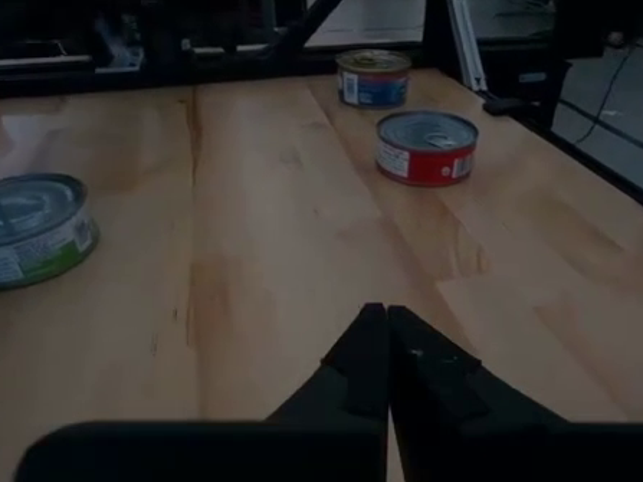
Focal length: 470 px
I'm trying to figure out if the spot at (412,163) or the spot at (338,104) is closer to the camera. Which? The spot at (412,163)
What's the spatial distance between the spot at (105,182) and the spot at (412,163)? Roughly 24.7 cm
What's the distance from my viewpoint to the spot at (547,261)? Roughly 29.0 cm
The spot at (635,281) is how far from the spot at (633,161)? Roughly 222.4 cm
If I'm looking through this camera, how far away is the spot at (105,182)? Roughly 38.9 cm
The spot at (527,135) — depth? Roughly 45.0 cm
